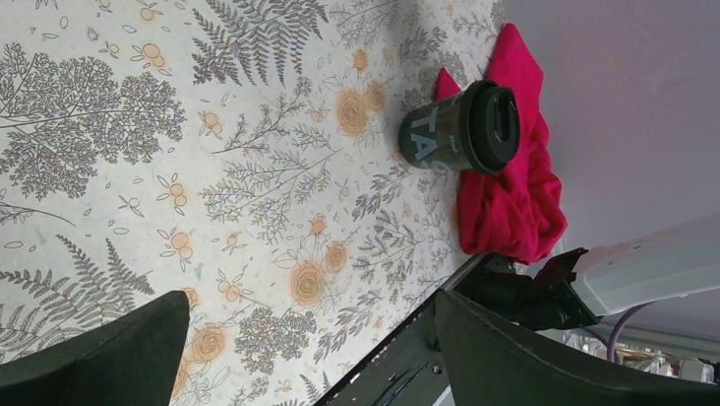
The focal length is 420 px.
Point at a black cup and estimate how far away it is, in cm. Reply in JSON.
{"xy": [457, 132], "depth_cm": 39.0}
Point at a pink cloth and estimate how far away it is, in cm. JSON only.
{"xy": [510, 216], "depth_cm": 55.9}
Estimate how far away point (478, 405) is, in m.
0.111
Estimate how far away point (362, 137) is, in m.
0.429
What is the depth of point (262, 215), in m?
0.354
